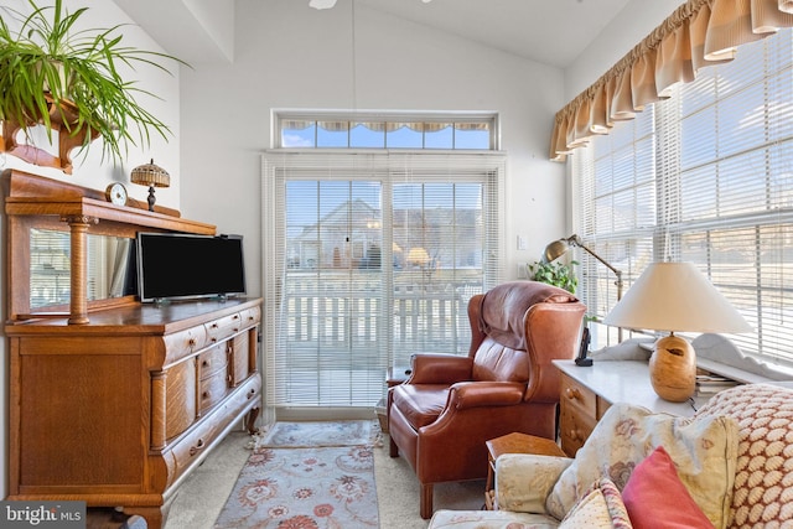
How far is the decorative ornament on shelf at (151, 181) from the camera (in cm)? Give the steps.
Edge pixels: (130, 172), (154, 210)
Physical size ~ 27.2 cm
Size in the image = sqrt((154 - 130)**2 + (210 - 172)**2) = 45 px
Focal length ~ 420 px
Depth = focal length * physical size / size in the image = 420 * 27.2 / 45 = 253.9 cm
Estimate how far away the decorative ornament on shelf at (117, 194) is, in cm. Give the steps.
Edge pixels: (116, 182), (116, 205)
Physical size ~ 12.9 cm
Size in the image = 205 - 182 = 23 px
Depth = focal length * physical size / size in the image = 420 * 12.9 / 23 = 235.6 cm
